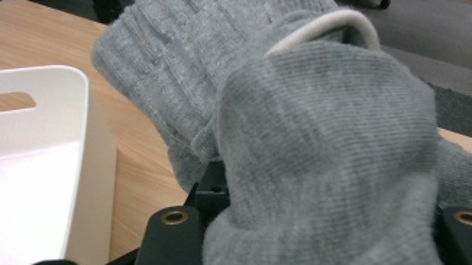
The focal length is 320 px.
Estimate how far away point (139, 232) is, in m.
0.275
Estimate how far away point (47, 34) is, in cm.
47.3
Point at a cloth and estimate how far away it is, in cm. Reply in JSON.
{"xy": [294, 103], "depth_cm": 6.8}
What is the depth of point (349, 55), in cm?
7.3
